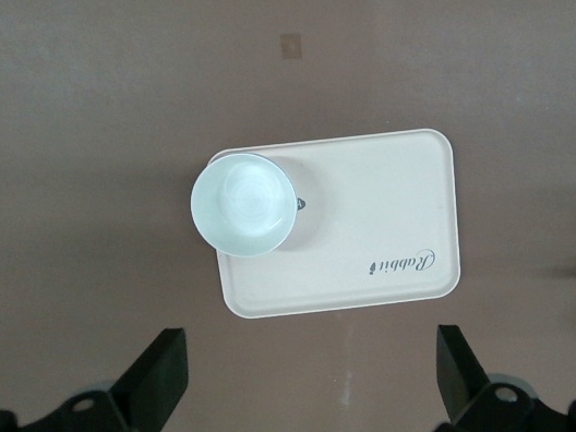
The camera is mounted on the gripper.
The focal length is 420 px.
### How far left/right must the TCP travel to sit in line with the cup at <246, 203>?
Looks like 10.5cm left.

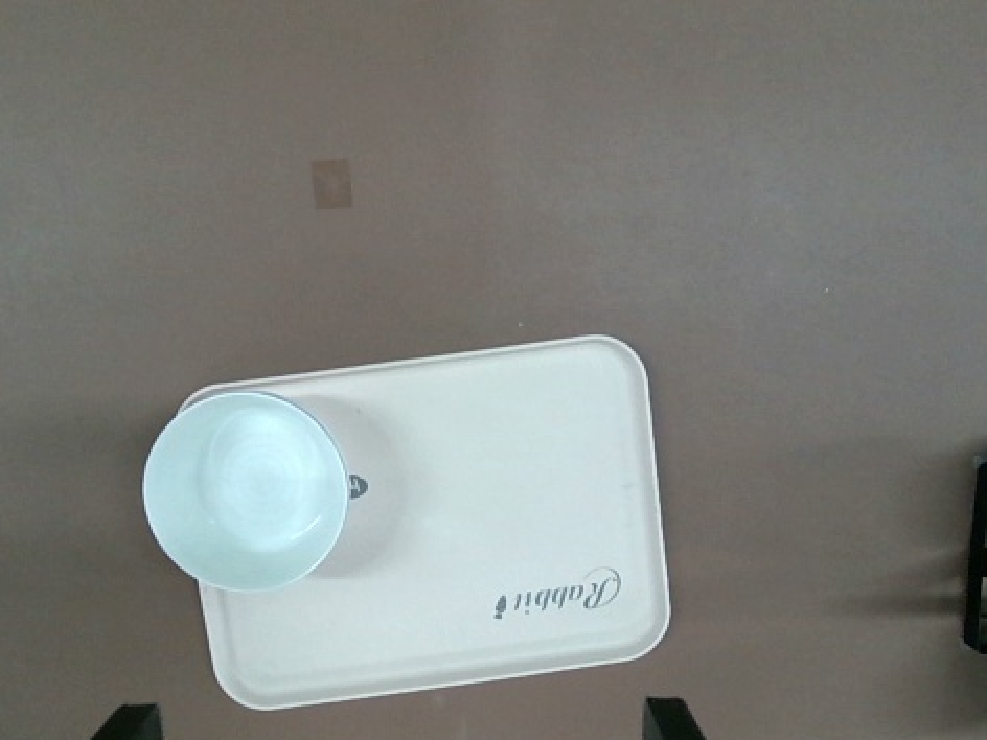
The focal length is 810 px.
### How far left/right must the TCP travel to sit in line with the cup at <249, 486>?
Looks like 12.2cm left.

